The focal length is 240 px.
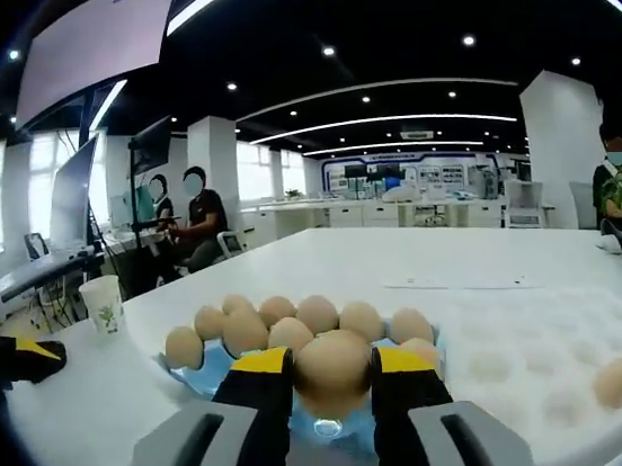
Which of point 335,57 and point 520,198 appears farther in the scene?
point 335,57

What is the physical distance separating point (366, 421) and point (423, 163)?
621.3 cm

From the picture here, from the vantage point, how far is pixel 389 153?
557.8 cm

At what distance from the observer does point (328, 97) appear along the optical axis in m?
4.079

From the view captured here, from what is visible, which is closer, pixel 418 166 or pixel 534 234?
pixel 534 234

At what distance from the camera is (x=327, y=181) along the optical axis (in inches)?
246.79

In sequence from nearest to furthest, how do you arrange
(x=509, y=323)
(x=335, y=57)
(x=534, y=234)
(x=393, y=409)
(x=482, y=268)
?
1. (x=393, y=409)
2. (x=509, y=323)
3. (x=482, y=268)
4. (x=534, y=234)
5. (x=335, y=57)

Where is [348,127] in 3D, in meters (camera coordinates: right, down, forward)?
(0.863, -2.531, 5.254)

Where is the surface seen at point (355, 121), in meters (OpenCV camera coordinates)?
(0.969, -2.565, 4.928)

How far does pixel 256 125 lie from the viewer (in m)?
5.156

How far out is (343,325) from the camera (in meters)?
0.199

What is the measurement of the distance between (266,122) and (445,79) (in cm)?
387.2

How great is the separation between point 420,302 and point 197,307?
35.0 cm

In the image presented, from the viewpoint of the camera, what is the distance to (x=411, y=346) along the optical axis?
0.138 metres

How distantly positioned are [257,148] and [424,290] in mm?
6162

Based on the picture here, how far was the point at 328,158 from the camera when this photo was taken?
5.936 m

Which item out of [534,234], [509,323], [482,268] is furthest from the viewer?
[534,234]

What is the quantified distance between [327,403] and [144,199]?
171.4cm

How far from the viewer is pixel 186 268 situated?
1.652 metres

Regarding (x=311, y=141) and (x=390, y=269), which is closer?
(x=390, y=269)

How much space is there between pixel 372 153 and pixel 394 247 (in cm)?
561.7

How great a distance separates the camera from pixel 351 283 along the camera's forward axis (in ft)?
1.350

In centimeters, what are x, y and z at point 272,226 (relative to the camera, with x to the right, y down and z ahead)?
(-52.2, -8.3, 316.5)
